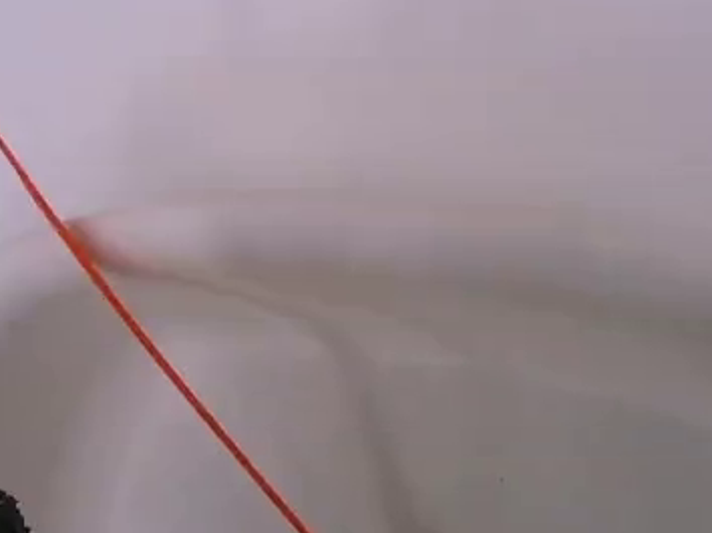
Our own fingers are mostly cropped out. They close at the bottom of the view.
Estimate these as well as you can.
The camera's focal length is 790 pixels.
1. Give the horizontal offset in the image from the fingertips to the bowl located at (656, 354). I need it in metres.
0.050 m right
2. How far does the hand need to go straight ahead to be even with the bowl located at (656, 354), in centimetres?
5.9 cm
